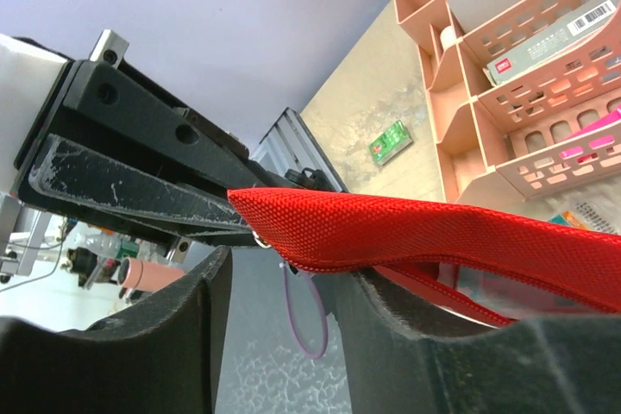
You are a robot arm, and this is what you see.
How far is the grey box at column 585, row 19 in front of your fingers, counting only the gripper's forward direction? 10 inches
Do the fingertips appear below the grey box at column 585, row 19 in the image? yes
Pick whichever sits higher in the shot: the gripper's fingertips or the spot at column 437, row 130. the spot at column 437, row 130
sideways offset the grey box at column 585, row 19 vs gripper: right by 11 inches
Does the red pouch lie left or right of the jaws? right
